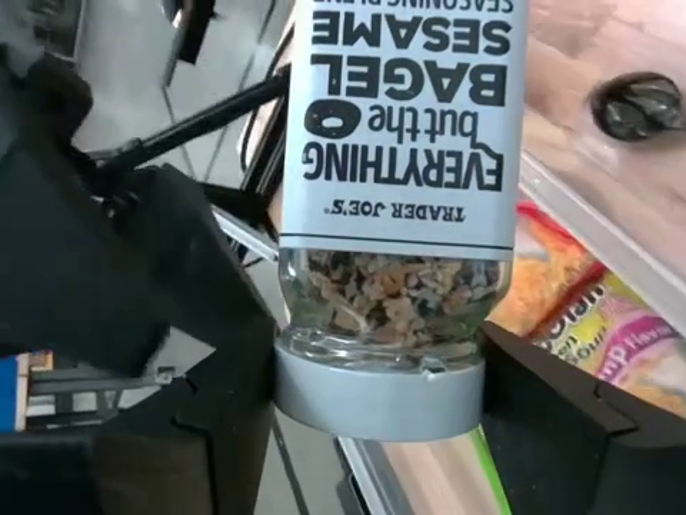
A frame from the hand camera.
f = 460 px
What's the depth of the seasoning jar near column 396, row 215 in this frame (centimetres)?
About 8.2 centimetres
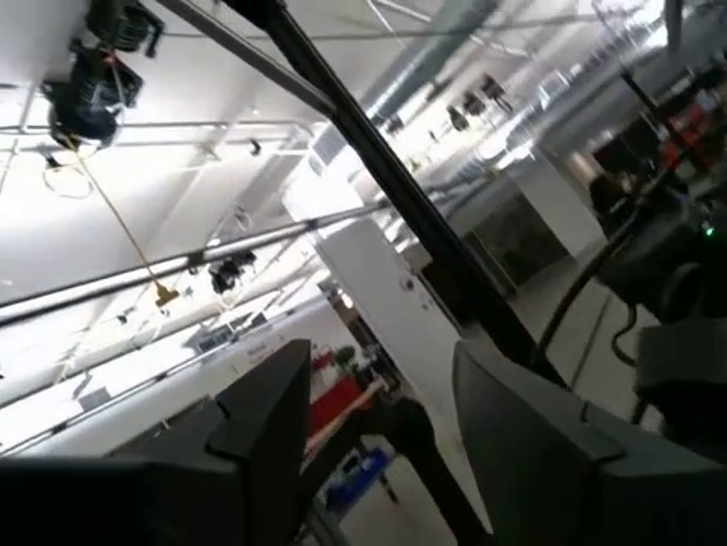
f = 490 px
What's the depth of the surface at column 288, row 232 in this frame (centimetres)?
About 418.7 centimetres
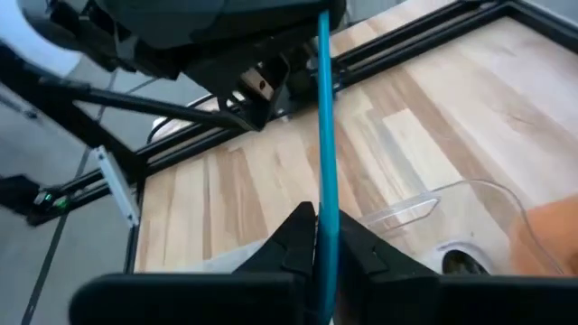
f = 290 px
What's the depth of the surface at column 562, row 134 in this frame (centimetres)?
About 35.2 centimetres
